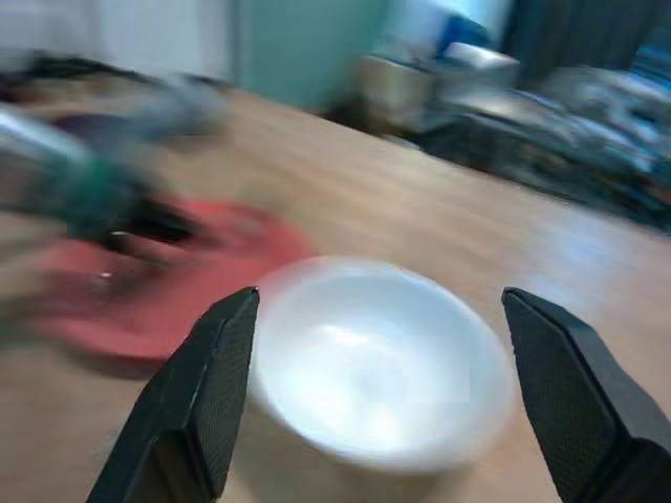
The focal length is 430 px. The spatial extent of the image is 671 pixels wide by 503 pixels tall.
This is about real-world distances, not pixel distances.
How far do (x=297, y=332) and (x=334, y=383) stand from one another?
42 mm

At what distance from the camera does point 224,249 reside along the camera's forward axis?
0.377 metres

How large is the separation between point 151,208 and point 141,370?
121 mm

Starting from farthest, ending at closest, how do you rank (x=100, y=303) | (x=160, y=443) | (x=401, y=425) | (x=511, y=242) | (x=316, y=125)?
(x=316, y=125)
(x=511, y=242)
(x=100, y=303)
(x=401, y=425)
(x=160, y=443)

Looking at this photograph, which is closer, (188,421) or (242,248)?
(188,421)

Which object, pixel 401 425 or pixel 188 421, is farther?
pixel 401 425

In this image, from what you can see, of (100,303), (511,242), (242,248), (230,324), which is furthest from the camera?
(511,242)

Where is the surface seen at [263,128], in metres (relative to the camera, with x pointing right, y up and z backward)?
(-0.125, 0.205, -0.744)

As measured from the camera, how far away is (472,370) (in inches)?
9.59

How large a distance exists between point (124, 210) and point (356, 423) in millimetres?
216

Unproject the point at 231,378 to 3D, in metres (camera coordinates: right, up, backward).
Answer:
(-0.020, -0.026, -0.082)

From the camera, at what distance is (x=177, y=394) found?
0.068 metres

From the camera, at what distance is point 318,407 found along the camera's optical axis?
0.252 meters

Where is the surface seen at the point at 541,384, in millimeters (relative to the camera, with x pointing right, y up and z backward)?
(43, -29, -87)

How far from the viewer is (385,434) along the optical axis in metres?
0.239

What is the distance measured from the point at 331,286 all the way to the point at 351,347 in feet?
0.149

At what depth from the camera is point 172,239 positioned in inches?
13.50

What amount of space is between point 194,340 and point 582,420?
7.0 centimetres

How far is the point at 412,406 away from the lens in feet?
0.828

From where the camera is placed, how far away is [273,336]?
0.272 meters

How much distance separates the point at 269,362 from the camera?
25.8 centimetres

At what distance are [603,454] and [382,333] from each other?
234 millimetres

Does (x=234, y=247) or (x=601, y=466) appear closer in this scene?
(x=601, y=466)
